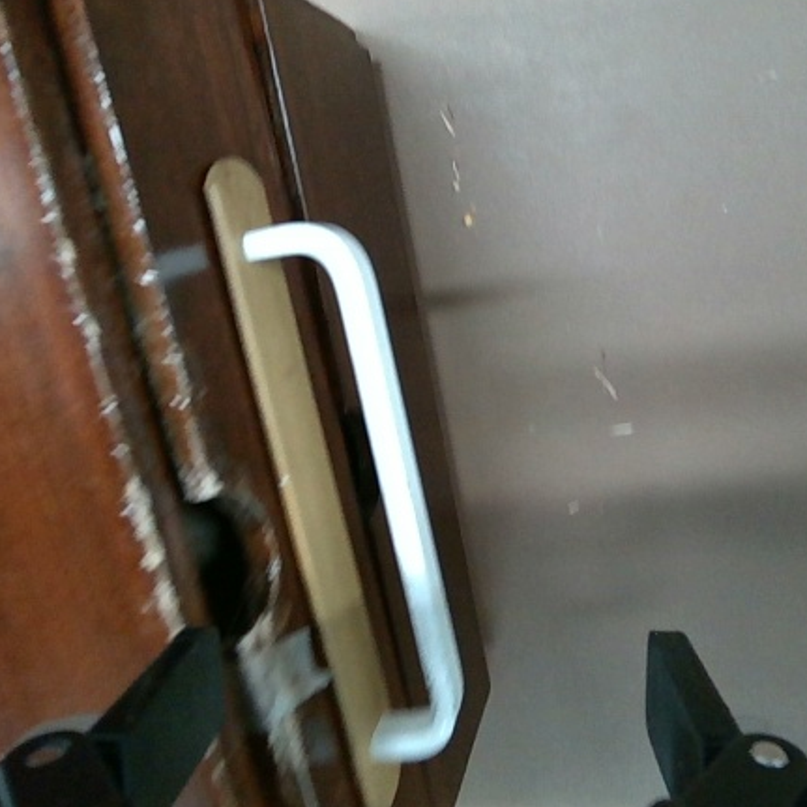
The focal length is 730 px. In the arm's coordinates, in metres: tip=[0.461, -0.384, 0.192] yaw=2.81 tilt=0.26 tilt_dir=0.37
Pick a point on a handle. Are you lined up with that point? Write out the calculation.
Handle: pixel (410, 734)
Going straight down, the gripper lands at: (542, 398)
Error right in the picture ≈ -0.021 m
Error up in the picture ≈ -0.060 m
Picture right, in the arm's axes = (cos(yaw), sin(yaw)) = (cos(2.81), sin(2.81)) = (-0.946, 0.326)
Picture up, in the arm's axes = (-sin(yaw), cos(yaw)) = (-0.326, -0.946)
Move = error right × picture right + error up × picture up = -0.021 × (-0.946, 0.326) + (-0.060) × (-0.326, -0.946) = (0.039, 0.050) m
New position = tip + move = (0.461, -0.384) + (0.039, 0.050) = (0.500, -0.334) m
Length of the move = √(0.039² + 0.050²) = 0.063 m
Lined up (within 0.02 m)? 0.063 ≥ 0.02, so no
